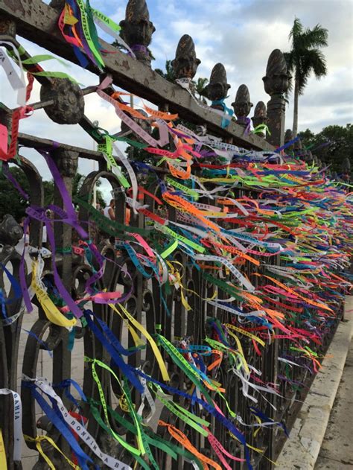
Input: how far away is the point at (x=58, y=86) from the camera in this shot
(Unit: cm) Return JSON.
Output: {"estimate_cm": 151.0}
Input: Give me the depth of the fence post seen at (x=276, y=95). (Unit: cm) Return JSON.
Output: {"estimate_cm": 307.7}
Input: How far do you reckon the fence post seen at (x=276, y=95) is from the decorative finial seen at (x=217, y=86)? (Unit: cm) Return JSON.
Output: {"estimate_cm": 92.7}
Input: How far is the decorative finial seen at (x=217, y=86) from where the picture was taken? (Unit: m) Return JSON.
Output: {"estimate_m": 2.253}
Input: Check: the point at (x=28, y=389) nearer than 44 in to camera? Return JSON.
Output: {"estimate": false}
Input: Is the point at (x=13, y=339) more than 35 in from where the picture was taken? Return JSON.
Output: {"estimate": true}
